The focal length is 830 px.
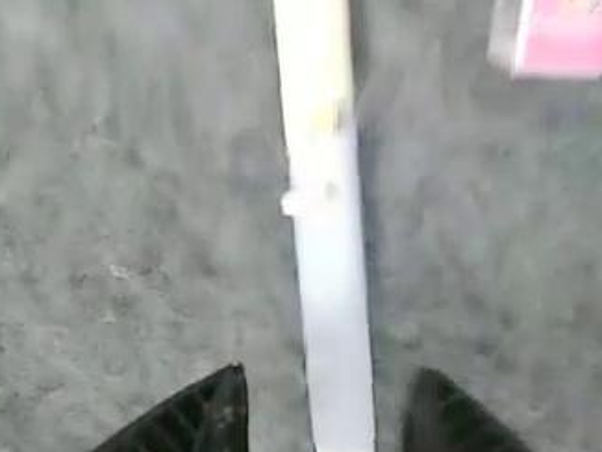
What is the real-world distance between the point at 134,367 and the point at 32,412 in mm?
22

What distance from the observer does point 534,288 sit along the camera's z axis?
16.5cm

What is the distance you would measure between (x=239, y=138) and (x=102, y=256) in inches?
1.36

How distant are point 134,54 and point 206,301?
0.05 meters

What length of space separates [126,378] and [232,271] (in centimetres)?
3.1

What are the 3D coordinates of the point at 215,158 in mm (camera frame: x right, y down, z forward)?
(-16, -13, 156)

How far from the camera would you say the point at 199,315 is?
0.534 feet

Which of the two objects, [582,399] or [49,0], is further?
[582,399]

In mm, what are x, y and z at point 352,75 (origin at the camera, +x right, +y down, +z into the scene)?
(9, -27, 153)

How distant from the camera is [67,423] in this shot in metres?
0.17

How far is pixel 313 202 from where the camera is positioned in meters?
0.15

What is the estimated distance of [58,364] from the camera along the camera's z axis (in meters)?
0.16

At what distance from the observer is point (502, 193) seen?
160mm

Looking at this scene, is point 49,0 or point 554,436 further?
point 554,436

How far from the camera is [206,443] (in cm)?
11.5

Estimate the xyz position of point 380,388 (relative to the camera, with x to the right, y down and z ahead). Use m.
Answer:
(0.016, 0.033, 0.168)

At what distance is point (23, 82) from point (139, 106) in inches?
0.81

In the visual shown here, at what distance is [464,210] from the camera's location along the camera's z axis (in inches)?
6.31

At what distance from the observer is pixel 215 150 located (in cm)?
15.6

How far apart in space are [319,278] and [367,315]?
13 mm
